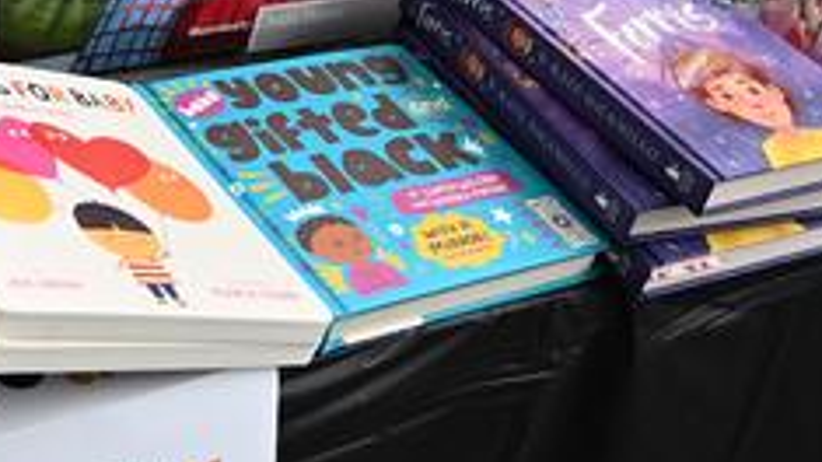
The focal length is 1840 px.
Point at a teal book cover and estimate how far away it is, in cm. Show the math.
Position in the image: (379, 187)
Opposite edges: (148, 82), (571, 281)
Span in pixels = sqrt((571 - 148)^2 + (281 - 82)^2) = 467 px
Physical span: about 19.1 cm
Depth = focal length * physical span / span in pixels = 1840 * 19.1 / 467 = 75.3 cm
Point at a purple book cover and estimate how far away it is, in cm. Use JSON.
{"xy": [676, 68], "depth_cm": 78.2}
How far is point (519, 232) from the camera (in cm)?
74.4
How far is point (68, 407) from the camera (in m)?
0.614
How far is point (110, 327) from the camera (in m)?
0.598
